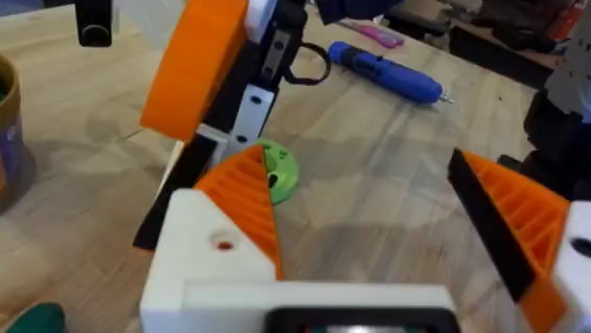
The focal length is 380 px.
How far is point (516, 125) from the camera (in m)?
0.671
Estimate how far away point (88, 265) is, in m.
0.287
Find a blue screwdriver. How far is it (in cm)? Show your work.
Pixel: (407, 82)
Endpoints: (329, 46), (450, 102)
Size in pixels = sqrt((450 - 329)^2 + (102 - 46)^2) = 133 px
Physical size ≈ 23.7 cm
Distance from the camera = focal length * physical size / size in pixels = 380 * 23.7 / 133 = 67.7 cm
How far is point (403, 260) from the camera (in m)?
0.365
